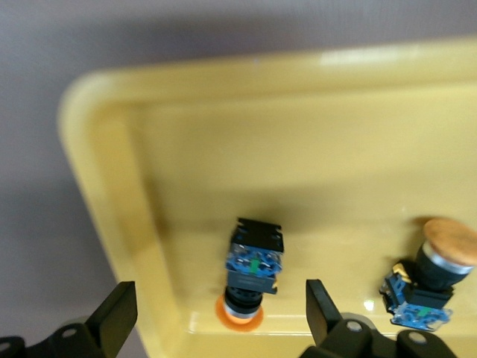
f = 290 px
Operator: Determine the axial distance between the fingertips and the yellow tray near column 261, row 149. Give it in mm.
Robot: About 30 millimetres.
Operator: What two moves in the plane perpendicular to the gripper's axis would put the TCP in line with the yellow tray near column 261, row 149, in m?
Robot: 0.025 metres to the right, then 0.076 metres up.
